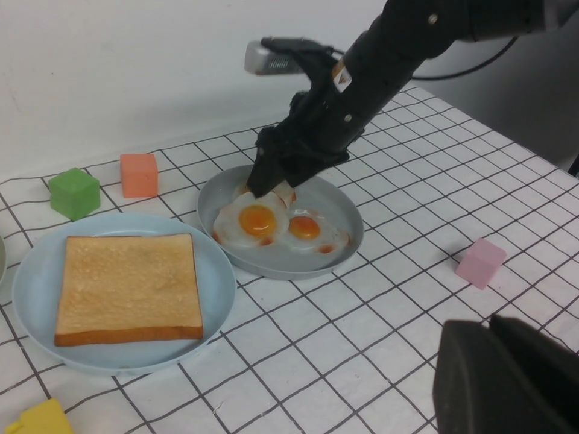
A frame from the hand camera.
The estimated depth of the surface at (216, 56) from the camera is 70.6 centimeters.
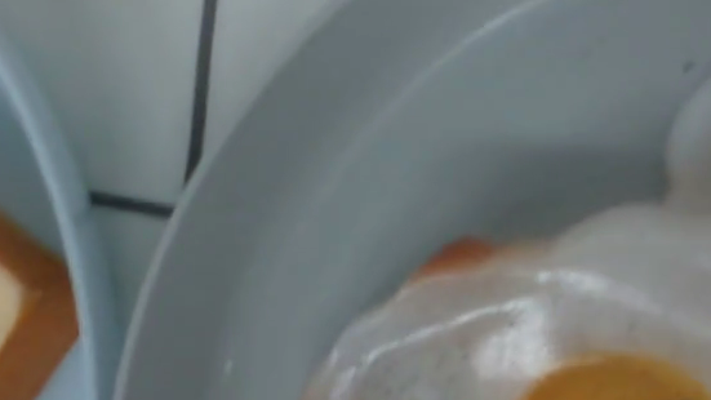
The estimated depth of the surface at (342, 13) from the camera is 17.0 centimeters.
